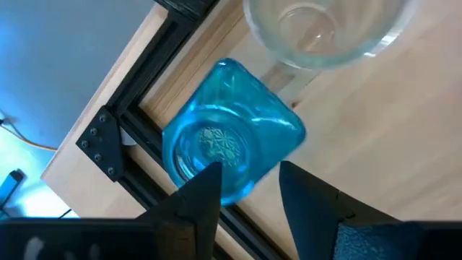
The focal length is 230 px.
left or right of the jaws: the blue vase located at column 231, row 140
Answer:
Left!
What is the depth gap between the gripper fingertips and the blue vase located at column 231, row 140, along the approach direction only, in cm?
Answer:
Approximately 1.9 cm.
